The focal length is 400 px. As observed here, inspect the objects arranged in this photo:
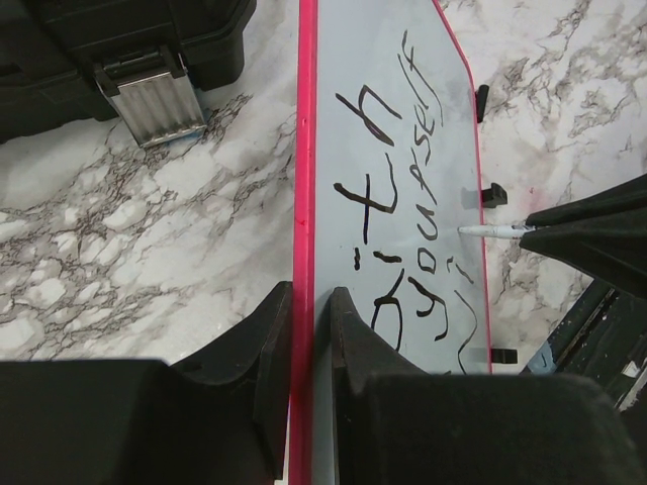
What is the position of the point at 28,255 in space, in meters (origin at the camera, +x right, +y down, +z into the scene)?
(-0.261, 0.007, 0.344)

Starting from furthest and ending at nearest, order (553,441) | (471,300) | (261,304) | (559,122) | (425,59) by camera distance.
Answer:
(559,122) > (471,300) > (425,59) > (261,304) > (553,441)

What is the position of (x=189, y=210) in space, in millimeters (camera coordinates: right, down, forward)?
(-126, -34, 365)

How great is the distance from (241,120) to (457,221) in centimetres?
22.8

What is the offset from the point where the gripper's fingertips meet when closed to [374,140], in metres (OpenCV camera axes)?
(0.029, -0.069, 0.039)

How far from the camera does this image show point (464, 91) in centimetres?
36.0

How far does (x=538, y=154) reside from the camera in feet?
1.36

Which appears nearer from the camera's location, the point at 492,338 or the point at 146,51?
the point at 146,51

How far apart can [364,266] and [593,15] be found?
0.50 m

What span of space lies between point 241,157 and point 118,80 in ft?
0.39

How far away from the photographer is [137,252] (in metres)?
0.35

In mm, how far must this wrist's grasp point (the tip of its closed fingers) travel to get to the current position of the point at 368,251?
37

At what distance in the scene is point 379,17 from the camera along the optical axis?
0.684 feet

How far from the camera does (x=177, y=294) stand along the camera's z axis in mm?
351

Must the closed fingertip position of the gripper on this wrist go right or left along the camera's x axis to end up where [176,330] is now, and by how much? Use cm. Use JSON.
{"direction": "left", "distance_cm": 12.5}

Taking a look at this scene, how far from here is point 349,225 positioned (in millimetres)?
160

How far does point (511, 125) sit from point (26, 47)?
420 millimetres

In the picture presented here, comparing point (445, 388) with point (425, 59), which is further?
point (425, 59)

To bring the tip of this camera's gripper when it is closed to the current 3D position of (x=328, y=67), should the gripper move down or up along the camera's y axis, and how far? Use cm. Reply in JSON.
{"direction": "up", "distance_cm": 9.1}

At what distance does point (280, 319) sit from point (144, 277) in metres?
0.29

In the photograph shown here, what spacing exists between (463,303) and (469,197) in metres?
0.10

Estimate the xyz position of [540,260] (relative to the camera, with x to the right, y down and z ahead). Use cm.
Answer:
(21.5, 1.3, 39.5)

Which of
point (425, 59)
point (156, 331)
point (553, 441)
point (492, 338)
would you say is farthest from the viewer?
point (492, 338)

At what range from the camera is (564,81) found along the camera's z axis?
1.430 ft

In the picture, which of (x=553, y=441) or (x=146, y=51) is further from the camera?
(x=146, y=51)

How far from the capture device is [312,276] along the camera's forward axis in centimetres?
13.3

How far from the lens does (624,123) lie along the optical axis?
435 mm
